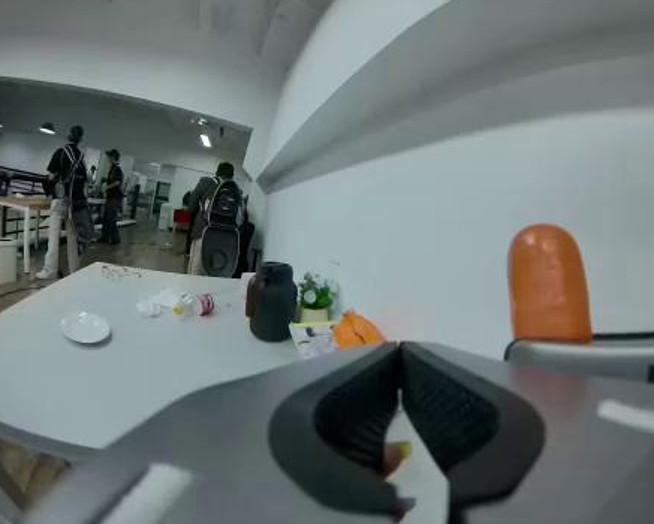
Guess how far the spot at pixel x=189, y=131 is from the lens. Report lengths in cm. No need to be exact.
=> Around 435 cm.
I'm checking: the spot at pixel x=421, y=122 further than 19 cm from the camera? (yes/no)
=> Yes.
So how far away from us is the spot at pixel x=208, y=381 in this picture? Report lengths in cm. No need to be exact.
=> Around 44 cm.
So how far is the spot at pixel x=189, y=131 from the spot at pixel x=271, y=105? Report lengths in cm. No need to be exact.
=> Around 323 cm.
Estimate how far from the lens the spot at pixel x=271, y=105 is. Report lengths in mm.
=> Around 2380 mm.
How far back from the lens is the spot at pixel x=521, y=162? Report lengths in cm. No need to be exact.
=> Around 24 cm.
